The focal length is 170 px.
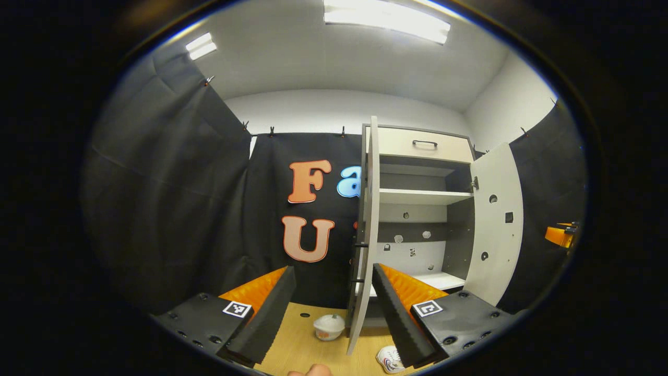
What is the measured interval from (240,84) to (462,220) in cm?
304.5

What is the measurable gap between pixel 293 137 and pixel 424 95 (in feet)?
6.991

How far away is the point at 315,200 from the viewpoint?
1014 mm

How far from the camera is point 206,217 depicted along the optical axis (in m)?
0.644

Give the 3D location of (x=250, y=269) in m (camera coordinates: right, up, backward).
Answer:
(-0.527, -0.581, -0.848)

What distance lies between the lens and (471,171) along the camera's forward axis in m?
0.554

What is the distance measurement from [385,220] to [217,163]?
973 millimetres

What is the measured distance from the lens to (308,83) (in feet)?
6.304

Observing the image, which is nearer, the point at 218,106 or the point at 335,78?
the point at 218,106

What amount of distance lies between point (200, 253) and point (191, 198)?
0.292 m

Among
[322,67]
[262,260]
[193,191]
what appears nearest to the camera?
[193,191]

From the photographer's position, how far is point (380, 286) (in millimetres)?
117

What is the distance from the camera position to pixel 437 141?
0.613m

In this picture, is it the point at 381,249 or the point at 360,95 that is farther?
the point at 360,95

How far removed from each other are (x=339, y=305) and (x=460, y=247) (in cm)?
83.2

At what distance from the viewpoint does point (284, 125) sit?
1.835m

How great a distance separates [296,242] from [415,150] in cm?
85.6

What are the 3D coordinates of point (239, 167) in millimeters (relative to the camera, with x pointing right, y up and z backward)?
(-630, 164, -983)

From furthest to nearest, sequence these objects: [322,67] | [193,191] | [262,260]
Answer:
[322,67] → [262,260] → [193,191]

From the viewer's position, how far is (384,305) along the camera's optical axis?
94 mm

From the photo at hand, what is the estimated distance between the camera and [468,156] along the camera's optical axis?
0.573m

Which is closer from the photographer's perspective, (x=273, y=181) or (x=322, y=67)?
(x=273, y=181)

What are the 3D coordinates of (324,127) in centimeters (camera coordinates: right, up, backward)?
(-10.6, 80.9, -182.1)
